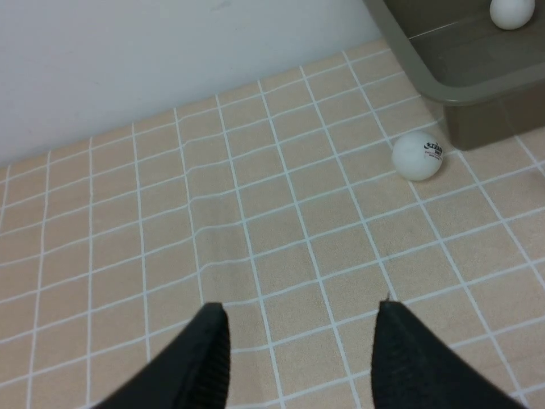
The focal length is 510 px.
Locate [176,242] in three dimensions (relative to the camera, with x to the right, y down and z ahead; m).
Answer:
(-0.082, 0.033, 0.442)

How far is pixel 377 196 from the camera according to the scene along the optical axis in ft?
1.376

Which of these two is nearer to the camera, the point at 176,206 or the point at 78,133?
the point at 176,206

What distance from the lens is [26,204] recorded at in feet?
1.704

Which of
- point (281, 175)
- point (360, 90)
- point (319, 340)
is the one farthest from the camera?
point (360, 90)

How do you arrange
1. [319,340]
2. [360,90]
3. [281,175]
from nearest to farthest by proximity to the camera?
[319,340], [281,175], [360,90]

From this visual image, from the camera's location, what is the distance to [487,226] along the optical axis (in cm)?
37.7

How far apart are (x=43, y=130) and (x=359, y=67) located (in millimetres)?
340

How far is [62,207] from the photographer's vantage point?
1.659 ft

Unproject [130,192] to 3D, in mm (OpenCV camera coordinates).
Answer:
(-135, -11, 493)

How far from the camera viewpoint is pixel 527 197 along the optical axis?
383mm

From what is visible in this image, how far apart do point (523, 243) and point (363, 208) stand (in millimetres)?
121

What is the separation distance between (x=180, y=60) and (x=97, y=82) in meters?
0.087

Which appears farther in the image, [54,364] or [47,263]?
[47,263]

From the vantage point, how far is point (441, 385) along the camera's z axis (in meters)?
0.079

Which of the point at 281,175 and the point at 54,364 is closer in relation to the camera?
the point at 54,364

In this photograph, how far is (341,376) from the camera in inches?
13.27

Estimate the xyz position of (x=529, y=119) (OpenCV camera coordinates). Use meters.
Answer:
(0.204, -0.067, 0.402)

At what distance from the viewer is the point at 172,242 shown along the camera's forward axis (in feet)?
1.454

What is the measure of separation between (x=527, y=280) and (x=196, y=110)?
1.172 feet

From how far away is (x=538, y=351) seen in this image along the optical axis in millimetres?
315

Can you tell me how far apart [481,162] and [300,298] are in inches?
7.32

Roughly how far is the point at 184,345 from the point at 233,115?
0.449 metres
